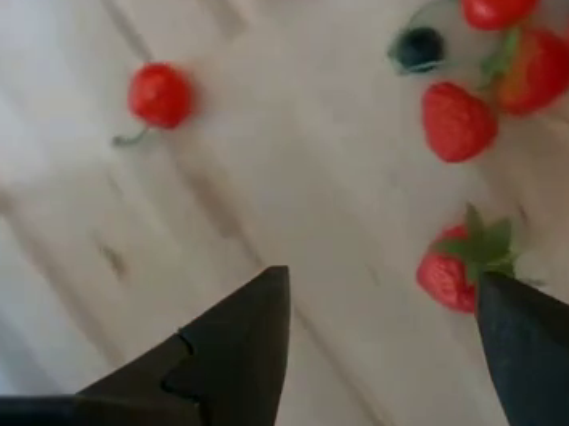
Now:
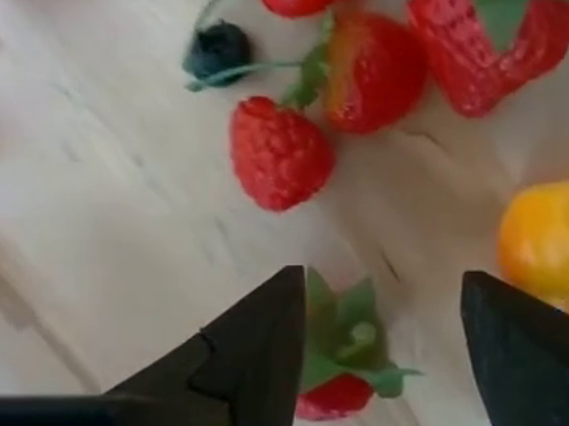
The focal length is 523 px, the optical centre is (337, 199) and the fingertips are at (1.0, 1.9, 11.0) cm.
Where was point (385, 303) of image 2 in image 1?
[517, 238]
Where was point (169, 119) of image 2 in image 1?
[371, 93]
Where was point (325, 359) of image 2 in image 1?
[481, 269]
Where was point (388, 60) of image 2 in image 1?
[550, 65]
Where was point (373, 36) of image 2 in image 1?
[543, 48]
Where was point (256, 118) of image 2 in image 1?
[447, 98]
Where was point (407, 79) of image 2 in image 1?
[559, 79]
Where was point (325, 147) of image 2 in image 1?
[492, 121]
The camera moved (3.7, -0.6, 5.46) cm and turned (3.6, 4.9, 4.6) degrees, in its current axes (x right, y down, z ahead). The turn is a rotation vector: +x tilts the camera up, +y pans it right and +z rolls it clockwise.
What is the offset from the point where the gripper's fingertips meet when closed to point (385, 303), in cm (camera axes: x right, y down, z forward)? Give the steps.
Same point in image 1: (517, 238)
Lens distortion: small
Corrected for the turn = (517, 238) rotated by (-3.6, -4.9, -4.6) degrees = (473, 257)
Parallax in x = 473 - 385 = 88 px
Pixels from centre = 473 - 337 = 136 px
Depth = (focal length * move right - pixels from centre * move ahead) / parallax = (523 * 3.7 - 136 * 5.46) / 88 = (1935.1 - 742.56) / 88 = 1192.54 / 88 = 13.6 cm
Right of the camera = (x - centre x) * depth / focal length = (385 - 337) * 13.6 / 523 = 1.2 cm
Down from the camera = (y - centre y) * depth / focal length = (303 - 199) * 13.6 / 523 = 2.7 cm
From the fingertips = (right, down, depth) - fingertips = (1.2, 2.7, 13.6) - (1.0, 1.9, 11.0) = (0.2, 0.8, 2.6) cm
Would the fingertips close on that exact spot? no
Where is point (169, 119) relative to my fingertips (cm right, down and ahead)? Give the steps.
Same point in image 1: (371, 93)
Lens distortion: small
Corrected for the turn = (371, 93) rotated by (-3.6, -4.9, -4.6) degrees = (319, 126)
Parallax in x = 319 - 169 = 150 px
Pixels from centre = 319 - 337 = -18 px
Depth = (focal length * move right - pixels from centre * move ahead) / parallax = (523 * 3.7 - (-18) * 5.46) / 150 = (1935.1 - (-98.28)) / 150 = 2033.38 / 150 = 13.6 cm
Right of the camera = (x - centre x) * depth / focal length = (169 - 337) * 13.6 / 523 = -4.4 cm
Down from the camera = (y - centre y) * depth / focal length = (119 - 199) * 13.6 / 523 = -2.1 cm
From the fingertips = (right, down, depth) - fingertips = (-4.4, -2.1, 13.6) - (1.0, 1.9, 11.0) = (-5.4, -4.0, 2.6) cm
Would the fingertips close on that exact spot? no
